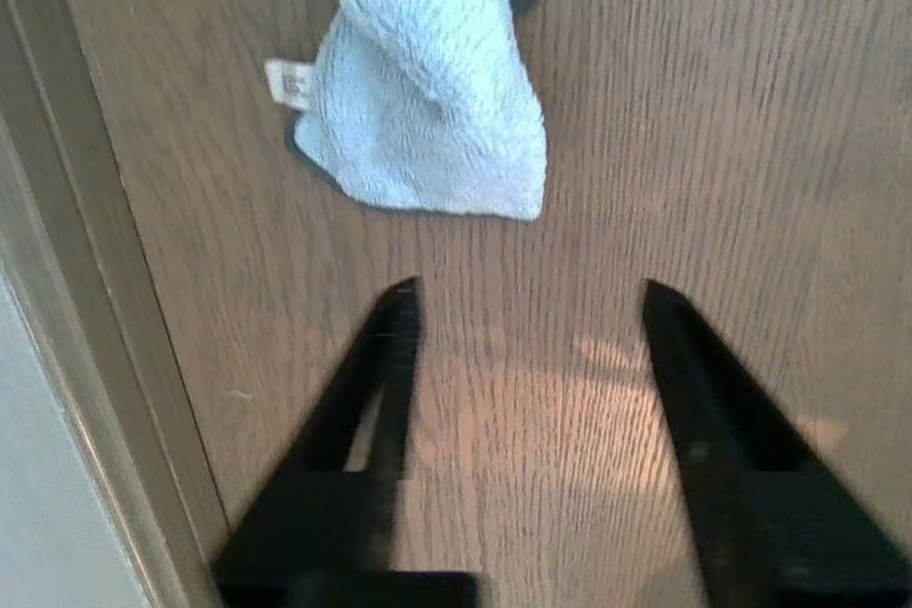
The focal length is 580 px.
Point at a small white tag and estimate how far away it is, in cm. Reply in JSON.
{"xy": [289, 81], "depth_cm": 27.7}
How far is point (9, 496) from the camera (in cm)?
26.8
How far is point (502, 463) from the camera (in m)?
0.39
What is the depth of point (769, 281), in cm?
31.0
